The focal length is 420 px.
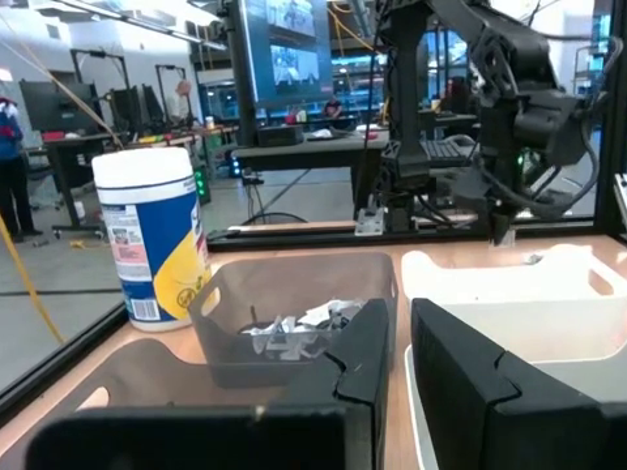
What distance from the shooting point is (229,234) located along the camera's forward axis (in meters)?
0.883

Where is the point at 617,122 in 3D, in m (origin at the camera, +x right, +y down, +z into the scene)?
(0.484, -0.181, 0.625)

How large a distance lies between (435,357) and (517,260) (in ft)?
2.018

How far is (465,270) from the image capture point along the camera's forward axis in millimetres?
478

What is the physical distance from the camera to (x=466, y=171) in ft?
1.668

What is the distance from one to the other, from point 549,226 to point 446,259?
22.4 cm

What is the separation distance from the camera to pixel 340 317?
0.476 meters

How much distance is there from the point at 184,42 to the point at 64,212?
2434 millimetres

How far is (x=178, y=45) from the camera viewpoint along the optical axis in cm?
522.9

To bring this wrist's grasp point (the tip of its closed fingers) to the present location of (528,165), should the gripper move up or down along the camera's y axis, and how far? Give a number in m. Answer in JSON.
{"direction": "up", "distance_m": 0.104}

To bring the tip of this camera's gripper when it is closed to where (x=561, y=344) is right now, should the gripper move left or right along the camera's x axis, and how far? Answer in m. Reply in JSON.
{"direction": "right", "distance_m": 0.199}

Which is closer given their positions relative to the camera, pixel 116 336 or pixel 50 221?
pixel 116 336

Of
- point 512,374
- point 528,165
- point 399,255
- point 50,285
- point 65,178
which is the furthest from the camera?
point 65,178

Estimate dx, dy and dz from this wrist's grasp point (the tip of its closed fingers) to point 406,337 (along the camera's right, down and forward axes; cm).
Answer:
(7.9, 8.9, 33.5)

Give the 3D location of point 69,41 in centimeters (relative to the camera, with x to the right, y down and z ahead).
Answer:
(-270.3, -216.8, 500.5)

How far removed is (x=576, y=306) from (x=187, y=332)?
42.0 centimetres

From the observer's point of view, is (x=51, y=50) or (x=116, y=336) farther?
(x=51, y=50)

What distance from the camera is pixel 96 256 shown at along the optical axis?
13.066ft

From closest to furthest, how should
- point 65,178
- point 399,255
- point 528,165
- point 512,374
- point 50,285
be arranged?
1. point 512,374
2. point 528,165
3. point 399,255
4. point 50,285
5. point 65,178

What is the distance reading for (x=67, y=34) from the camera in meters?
4.981

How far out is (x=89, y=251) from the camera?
13.743ft

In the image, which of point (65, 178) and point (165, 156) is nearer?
point (165, 156)

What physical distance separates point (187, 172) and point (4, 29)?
18.047 ft

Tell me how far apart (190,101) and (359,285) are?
16.460 feet

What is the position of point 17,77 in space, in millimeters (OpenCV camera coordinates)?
(-3110, -1665, 4794)

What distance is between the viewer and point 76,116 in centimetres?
490.7

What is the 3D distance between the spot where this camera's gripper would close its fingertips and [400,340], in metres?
0.351
